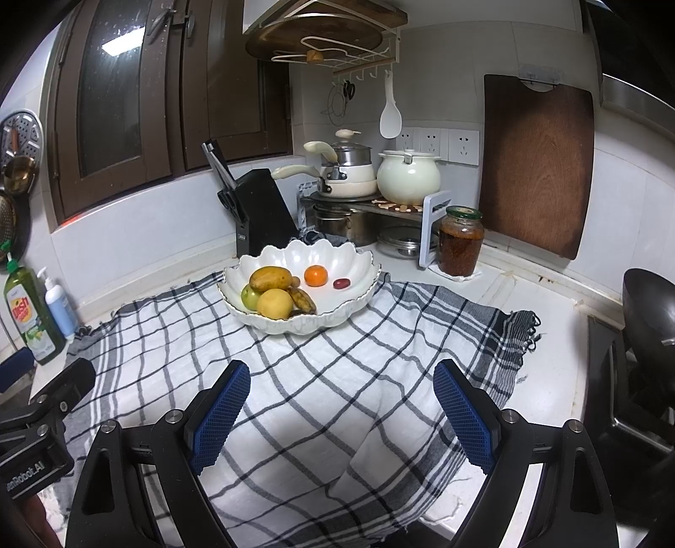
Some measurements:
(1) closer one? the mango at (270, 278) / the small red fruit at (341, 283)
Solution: the mango
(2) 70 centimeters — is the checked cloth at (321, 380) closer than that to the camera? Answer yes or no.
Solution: yes
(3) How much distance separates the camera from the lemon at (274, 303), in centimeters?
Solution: 38.5 centimeters
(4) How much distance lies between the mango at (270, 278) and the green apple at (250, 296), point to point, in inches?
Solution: 1.9 inches
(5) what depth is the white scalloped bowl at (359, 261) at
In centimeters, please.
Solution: 50.9 centimeters
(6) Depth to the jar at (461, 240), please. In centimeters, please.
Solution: 49.4 centimeters
